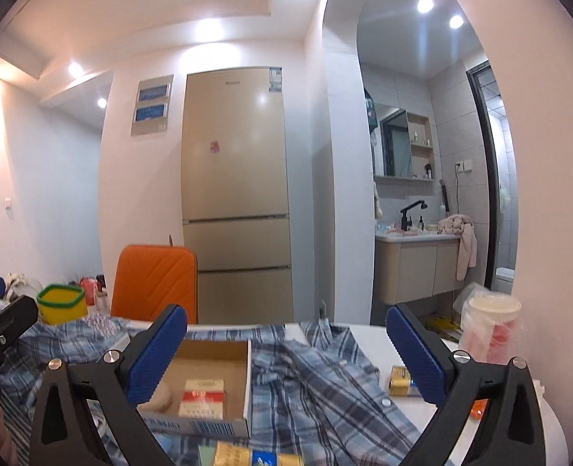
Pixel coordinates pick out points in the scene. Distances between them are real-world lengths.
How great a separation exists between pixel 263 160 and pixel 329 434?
3.608ft

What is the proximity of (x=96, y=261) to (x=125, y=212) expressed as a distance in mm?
1892

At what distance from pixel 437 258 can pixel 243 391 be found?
1.508 metres

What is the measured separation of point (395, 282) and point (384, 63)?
1875 mm

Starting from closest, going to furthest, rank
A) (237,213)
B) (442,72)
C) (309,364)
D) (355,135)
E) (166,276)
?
(309,364) → (166,276) → (237,213) → (355,135) → (442,72)

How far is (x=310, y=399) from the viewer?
0.876 ft

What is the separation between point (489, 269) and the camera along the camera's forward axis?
133.0 cm

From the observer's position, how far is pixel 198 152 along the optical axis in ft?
3.518

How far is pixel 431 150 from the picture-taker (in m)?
1.743

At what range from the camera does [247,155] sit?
1.105 metres

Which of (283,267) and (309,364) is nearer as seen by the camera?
(309,364)

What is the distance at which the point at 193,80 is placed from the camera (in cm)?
102.8

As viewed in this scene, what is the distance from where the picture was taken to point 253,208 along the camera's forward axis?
112.5 cm

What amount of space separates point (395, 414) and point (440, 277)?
150.1 cm

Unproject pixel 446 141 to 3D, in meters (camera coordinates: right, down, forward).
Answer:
(1.433, -0.824, 1.673)

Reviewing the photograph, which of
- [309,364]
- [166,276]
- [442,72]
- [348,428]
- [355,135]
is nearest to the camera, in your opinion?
[348,428]

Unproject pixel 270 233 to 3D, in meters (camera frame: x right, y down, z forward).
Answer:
(-0.074, 0.002, 1.145)

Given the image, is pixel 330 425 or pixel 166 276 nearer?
pixel 330 425

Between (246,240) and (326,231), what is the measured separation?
20.23 inches

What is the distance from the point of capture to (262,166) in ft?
3.669

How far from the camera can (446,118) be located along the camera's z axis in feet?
5.307

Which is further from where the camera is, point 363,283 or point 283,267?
point 363,283

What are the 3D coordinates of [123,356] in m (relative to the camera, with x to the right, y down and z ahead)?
(-0.057, 0.043, 0.061)
